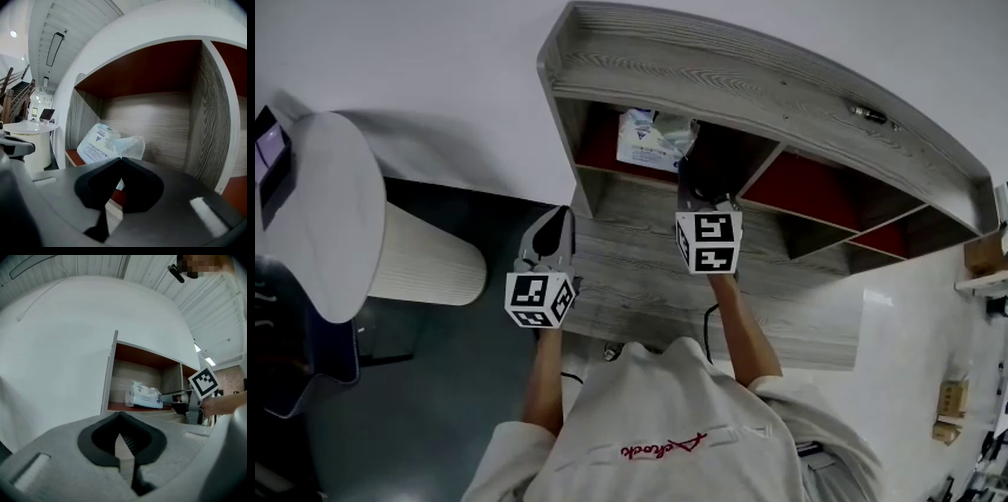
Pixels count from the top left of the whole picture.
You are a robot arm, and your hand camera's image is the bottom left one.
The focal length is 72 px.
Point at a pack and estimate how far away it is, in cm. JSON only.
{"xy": [143, 395], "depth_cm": 23.0}
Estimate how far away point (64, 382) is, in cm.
28.4
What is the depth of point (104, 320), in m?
0.38
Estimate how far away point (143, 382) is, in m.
0.37
